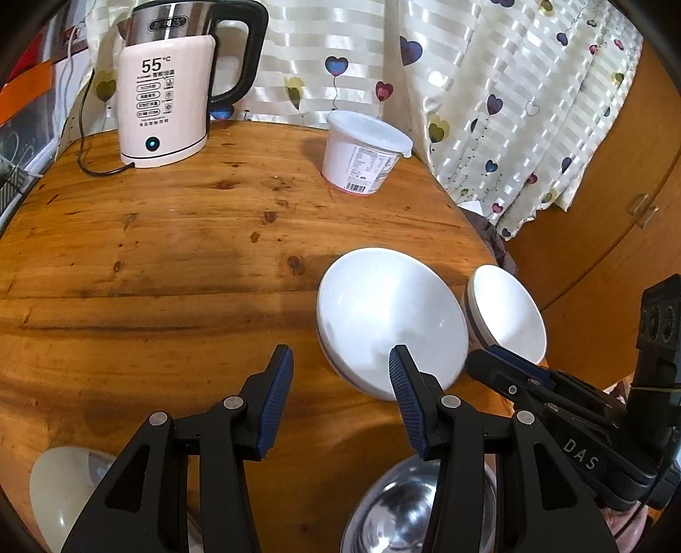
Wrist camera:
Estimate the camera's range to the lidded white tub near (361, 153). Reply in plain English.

It's 283 millimetres away.

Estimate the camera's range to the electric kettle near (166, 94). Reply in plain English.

It's 194 millimetres away.

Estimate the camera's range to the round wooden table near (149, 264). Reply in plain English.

It's 189 millimetres away.

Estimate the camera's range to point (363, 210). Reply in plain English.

It's 325 millimetres away.

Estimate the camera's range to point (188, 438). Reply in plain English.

It's 61 millimetres away.

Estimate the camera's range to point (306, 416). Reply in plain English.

It's 167 millimetres away.

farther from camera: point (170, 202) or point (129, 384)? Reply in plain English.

That would be point (170, 202).

